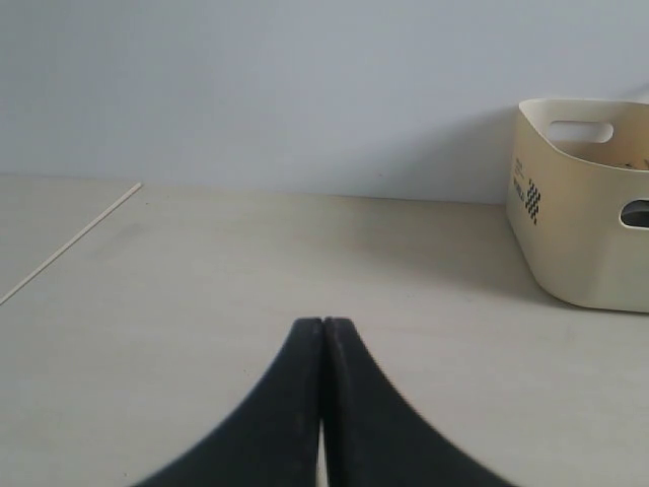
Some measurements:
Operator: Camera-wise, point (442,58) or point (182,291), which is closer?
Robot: Point (182,291).
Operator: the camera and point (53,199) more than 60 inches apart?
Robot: No.
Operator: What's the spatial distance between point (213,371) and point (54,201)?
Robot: 16.5 inches.
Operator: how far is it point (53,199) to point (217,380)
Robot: 17.3 inches.
